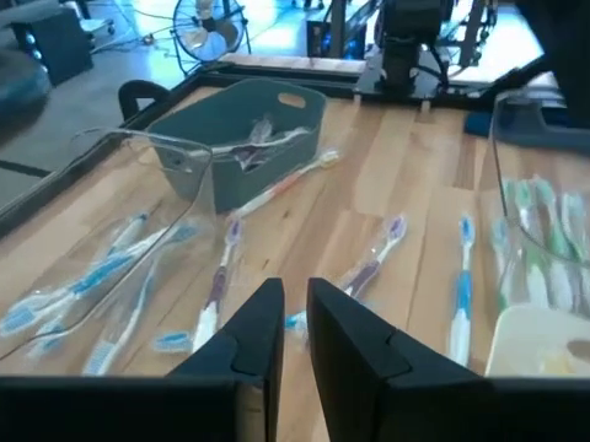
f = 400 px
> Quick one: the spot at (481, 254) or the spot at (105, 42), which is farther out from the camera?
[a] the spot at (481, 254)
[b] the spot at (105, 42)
[b] the spot at (105, 42)
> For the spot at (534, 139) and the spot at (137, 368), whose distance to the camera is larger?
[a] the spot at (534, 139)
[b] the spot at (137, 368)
[a] the spot at (534, 139)
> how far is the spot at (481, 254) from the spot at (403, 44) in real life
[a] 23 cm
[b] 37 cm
[b] 37 cm
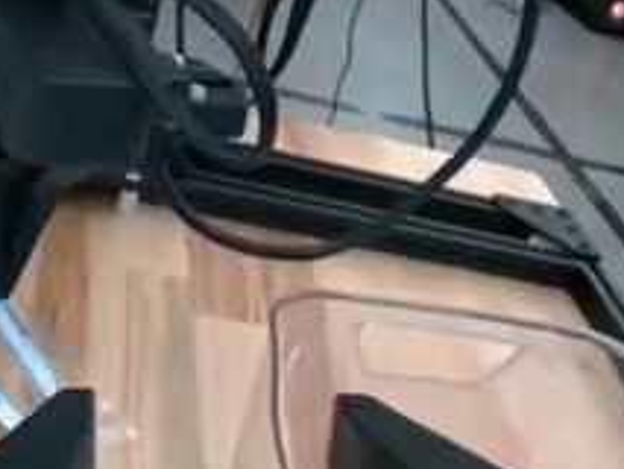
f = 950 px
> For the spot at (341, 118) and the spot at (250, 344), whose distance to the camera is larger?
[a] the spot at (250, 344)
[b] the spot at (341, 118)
[b] the spot at (341, 118)
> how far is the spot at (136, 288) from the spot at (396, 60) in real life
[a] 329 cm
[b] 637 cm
[a] 329 cm
